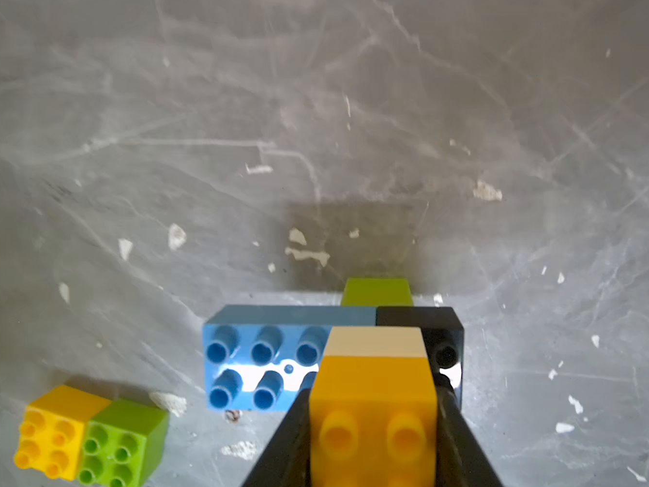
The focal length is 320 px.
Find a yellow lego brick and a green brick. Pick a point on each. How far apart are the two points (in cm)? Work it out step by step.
Yellow lego brick: at (52, 429), depth: about 17.1 cm
Green brick: at (123, 445), depth: about 16.8 cm
Gap across the image: about 4.1 cm
Depth gap = 17.1 - 16.8 = 0.3 cm
Distance = sqrt(gap across the image^2 + depth gap^2) = sqrt(4.1^2 + 0.3^2) = 4.1 cm
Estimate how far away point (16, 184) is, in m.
0.181
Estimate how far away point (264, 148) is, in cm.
17.5
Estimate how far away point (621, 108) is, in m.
0.166
